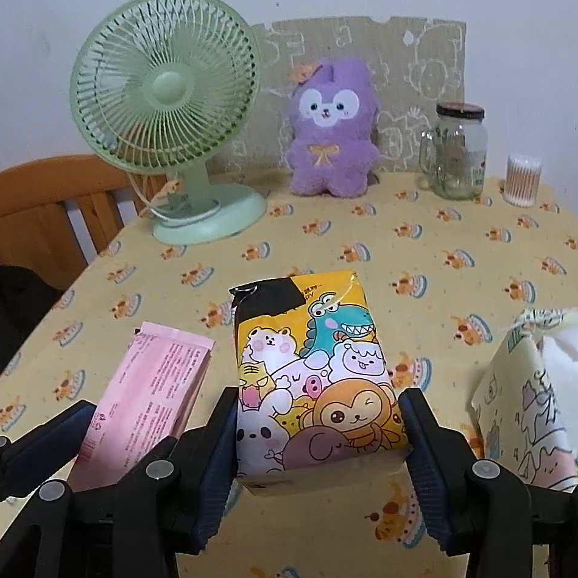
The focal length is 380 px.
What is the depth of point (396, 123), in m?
0.579
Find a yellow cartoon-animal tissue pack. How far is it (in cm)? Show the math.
Pixel: (315, 371)
Endpoints: (239, 388), (383, 353)
Size in the image = sqrt((383 - 239)^2 + (388 - 353)^2) = 148 px
Actual size: about 4.6 cm
Depth = focal length * actual size / size in the image = 380 * 4.6 / 148 = 11.8 cm
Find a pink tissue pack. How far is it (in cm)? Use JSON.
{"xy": [148, 395], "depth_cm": 13.4}
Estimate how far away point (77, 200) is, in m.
0.690
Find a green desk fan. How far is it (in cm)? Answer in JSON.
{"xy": [169, 121], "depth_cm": 34.3}
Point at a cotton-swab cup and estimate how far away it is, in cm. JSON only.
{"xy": [522, 179], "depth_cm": 48.8}
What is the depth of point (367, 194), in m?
0.555
